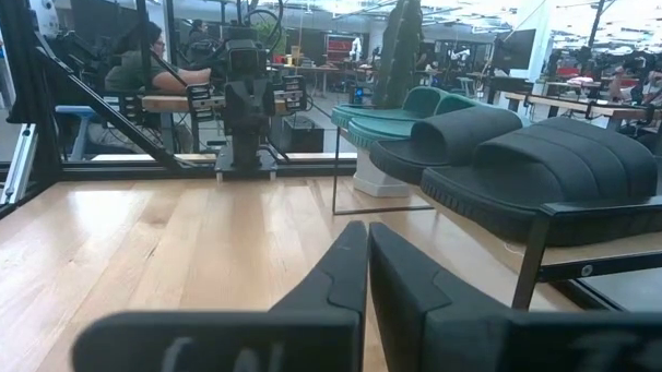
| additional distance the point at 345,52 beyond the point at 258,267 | 3.68 m |
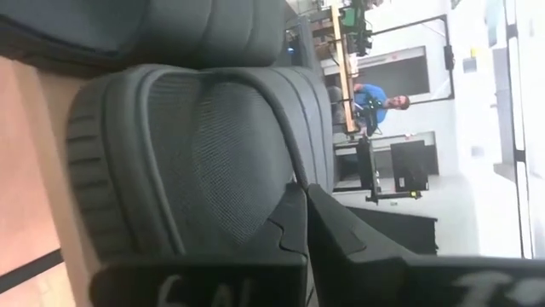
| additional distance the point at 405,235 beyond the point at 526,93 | 0.70 m |
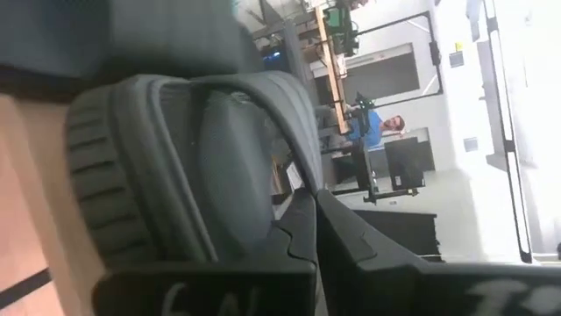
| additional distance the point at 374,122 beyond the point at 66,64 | 3.30 m |
